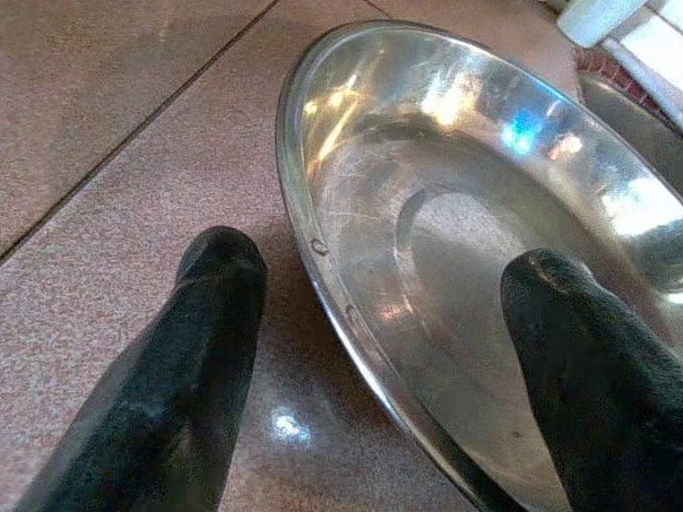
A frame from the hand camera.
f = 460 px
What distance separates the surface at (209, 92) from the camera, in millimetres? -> 145
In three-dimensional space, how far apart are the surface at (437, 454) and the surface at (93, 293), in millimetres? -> 78
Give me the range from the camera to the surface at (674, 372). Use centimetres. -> 6.0
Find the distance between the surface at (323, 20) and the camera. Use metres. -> 0.196
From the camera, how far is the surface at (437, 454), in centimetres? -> 6.7
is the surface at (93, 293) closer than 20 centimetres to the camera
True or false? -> True
